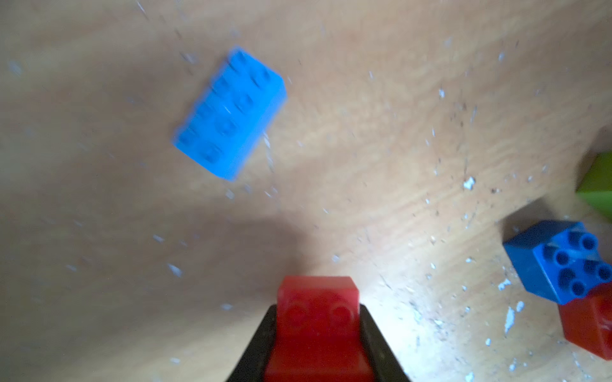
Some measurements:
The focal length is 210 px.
Between the spot at pixel 499,21 and the light blue oblong brick at 230,114, which is further from where the shot was taken?
the spot at pixel 499,21
Determine the distance from the red brick at 318,330 to the light blue oblong brick at 230,114. [centimetres]
10.8 cm
Camera distance of the red brick at 318,330 (centimetres)?
7.6 cm
Tell me how far into the scene the spot at pixel 323,49 sits, measured from the camera. [centimetres]
14.0 cm
